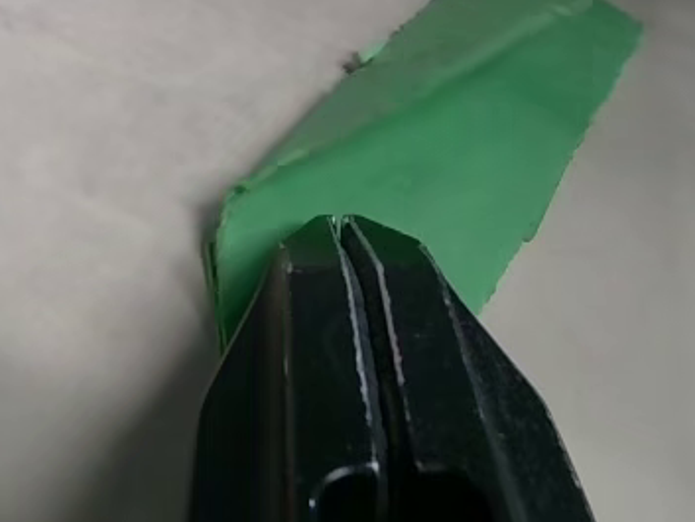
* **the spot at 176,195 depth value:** 0.100 m
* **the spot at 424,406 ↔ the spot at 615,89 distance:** 0.103 m
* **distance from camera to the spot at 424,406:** 0.064 m
